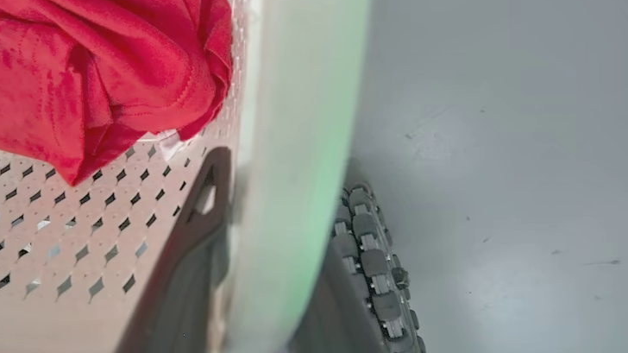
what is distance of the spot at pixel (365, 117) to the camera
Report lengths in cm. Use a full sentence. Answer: From where the picture was taken, the spot at pixel (365, 117) is about 45.4cm away.
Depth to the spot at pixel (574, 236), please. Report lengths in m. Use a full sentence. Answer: The camera sees the spot at pixel (574, 236) at a depth of 0.533m.
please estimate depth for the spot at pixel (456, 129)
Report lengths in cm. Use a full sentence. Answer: In camera coordinates, the spot at pixel (456, 129) has a depth of 46.4cm.
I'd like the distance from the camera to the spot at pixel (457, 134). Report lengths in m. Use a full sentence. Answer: In camera coordinates, the spot at pixel (457, 134) has a depth of 0.467m.
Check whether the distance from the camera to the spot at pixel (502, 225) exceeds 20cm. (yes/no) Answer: Yes.
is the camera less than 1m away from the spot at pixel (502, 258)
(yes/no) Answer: Yes.
